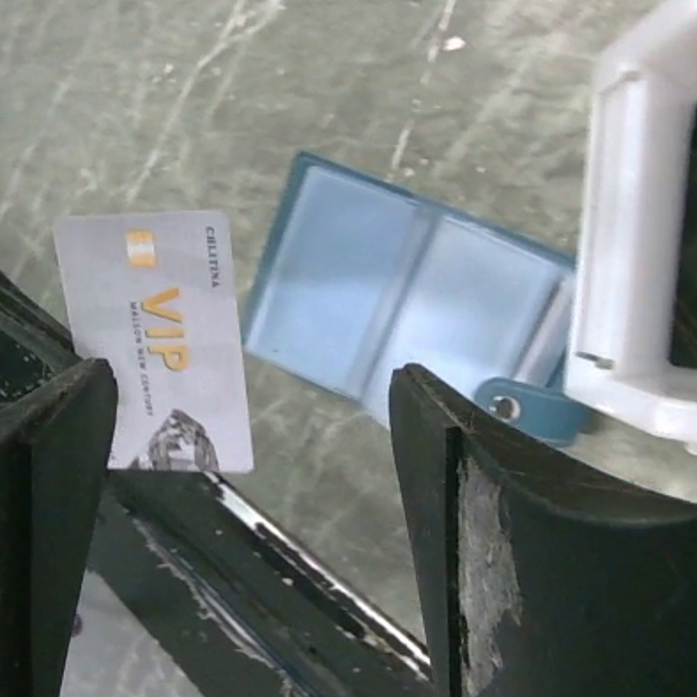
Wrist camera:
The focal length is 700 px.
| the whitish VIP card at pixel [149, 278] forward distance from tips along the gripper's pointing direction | 2.0 in |
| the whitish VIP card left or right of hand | left |
